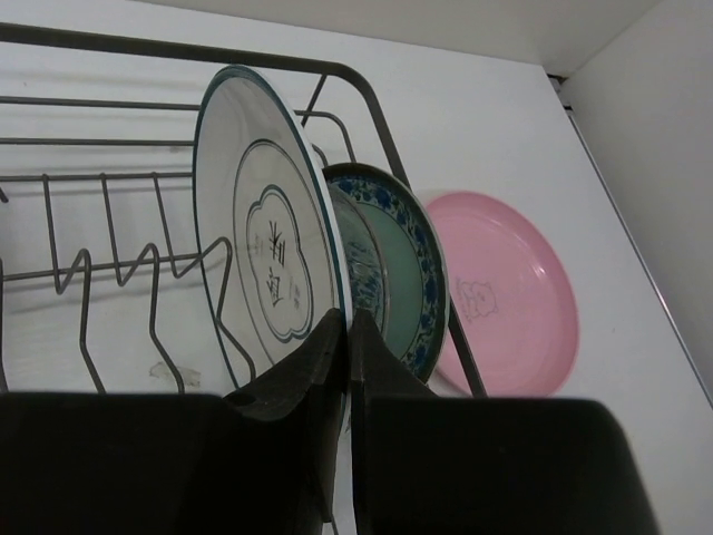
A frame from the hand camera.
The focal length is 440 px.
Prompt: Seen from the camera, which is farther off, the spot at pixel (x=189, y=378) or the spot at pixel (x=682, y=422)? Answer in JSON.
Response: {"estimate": "spot at pixel (x=682, y=422)"}

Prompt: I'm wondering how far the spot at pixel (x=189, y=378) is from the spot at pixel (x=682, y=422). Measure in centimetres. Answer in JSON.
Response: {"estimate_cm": 50.8}

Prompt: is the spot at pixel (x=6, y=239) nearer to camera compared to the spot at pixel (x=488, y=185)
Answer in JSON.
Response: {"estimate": true}

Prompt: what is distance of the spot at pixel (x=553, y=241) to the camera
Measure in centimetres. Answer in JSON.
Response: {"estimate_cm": 48.8}

